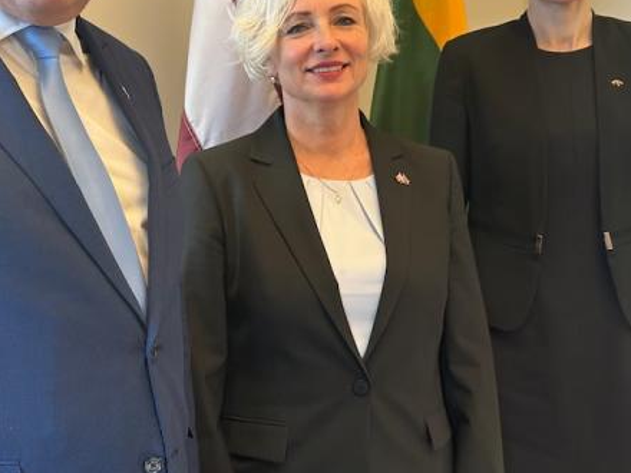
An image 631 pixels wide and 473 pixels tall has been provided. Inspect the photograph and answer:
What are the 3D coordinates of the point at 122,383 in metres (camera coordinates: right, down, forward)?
(-0.20, 0.15, 0.96)

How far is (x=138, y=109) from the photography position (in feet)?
3.76

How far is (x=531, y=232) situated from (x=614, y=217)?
6.2 inches

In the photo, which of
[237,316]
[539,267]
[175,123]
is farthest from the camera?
[175,123]

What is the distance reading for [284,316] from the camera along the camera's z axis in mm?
1424

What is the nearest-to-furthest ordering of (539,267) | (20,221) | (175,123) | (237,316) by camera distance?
(20,221) < (237,316) < (539,267) < (175,123)

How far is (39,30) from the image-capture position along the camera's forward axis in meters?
0.98

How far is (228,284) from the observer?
4.73 feet

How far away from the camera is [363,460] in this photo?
1449 mm

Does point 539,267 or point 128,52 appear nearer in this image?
point 128,52

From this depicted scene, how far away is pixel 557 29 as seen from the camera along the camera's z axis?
6.20ft

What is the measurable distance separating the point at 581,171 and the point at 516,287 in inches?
10.0

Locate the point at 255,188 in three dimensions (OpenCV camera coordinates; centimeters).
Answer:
(-10, -8, 148)

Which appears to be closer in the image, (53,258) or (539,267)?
(53,258)

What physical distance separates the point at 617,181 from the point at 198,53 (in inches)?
35.9

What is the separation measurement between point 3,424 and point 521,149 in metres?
1.25

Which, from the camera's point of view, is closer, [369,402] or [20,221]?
[20,221]

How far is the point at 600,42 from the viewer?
1902 millimetres

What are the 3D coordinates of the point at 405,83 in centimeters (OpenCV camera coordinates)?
(23, -40, 246)

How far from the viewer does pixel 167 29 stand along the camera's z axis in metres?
2.21

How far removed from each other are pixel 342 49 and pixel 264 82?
0.53m

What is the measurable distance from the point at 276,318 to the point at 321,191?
24 centimetres

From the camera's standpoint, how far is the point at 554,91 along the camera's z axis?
187 centimetres
